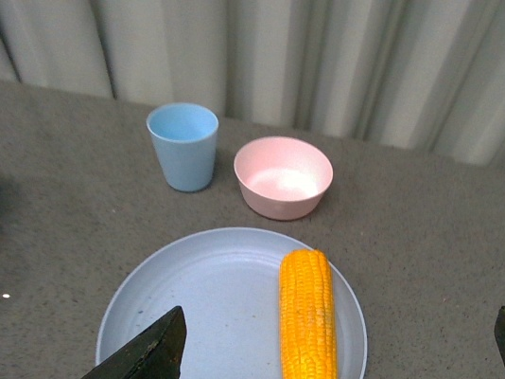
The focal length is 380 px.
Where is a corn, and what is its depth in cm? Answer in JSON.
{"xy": [307, 324], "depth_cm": 30.4}
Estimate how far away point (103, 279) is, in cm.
36.6
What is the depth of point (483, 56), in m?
0.53
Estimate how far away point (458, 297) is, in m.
0.41
